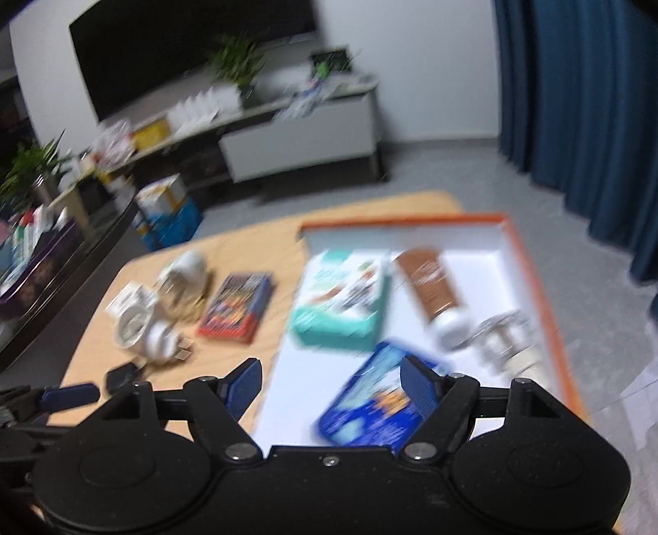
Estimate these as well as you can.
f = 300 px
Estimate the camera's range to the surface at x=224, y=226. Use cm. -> 130.3 centimetres
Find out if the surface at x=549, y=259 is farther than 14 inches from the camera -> yes
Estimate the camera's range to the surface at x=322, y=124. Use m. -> 1.047 metres
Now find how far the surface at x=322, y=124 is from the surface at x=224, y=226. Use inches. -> 24.3 inches
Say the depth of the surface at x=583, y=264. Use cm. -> 73.3 centimetres
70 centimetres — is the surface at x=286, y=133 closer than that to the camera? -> no
